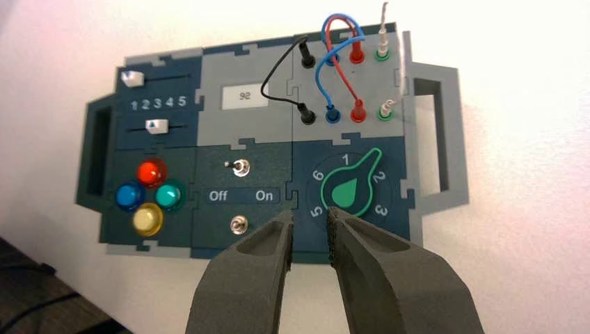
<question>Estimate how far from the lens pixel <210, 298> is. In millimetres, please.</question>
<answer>69 mm</answer>
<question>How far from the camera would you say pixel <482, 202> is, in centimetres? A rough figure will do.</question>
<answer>30 cm</answer>
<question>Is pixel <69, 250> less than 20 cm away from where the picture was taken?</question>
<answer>no</answer>
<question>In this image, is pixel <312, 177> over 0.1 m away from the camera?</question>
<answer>yes</answer>
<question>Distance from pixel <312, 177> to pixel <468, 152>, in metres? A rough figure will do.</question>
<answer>0.18 m</answer>
